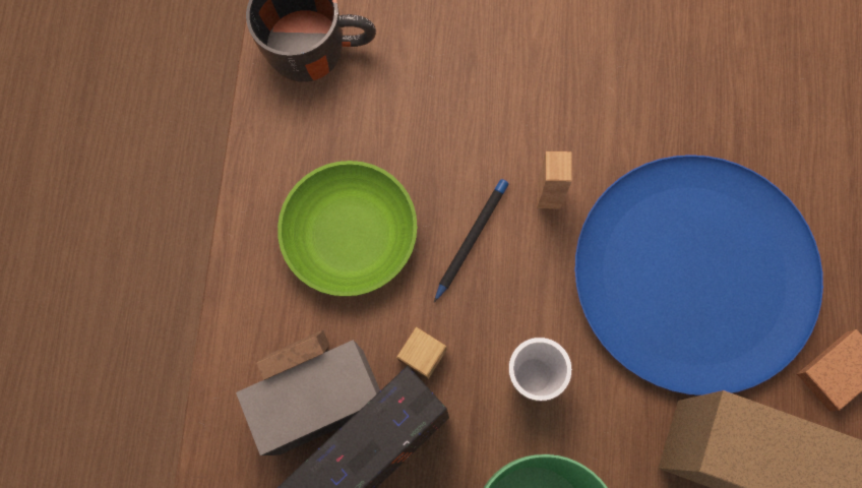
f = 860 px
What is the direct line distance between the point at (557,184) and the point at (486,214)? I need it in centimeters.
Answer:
7.9 cm
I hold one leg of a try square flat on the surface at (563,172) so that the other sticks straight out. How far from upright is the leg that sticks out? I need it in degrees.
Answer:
0°
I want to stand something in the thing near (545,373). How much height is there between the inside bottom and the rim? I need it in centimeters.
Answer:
5.7 cm
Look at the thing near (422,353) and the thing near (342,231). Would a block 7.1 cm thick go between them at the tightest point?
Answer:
No
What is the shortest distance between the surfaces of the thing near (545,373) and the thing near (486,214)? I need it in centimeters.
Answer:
8.0 cm
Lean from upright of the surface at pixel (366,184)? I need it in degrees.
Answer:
50°
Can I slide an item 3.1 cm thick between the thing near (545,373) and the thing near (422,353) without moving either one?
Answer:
Yes
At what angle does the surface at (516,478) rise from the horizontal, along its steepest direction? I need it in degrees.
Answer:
1°
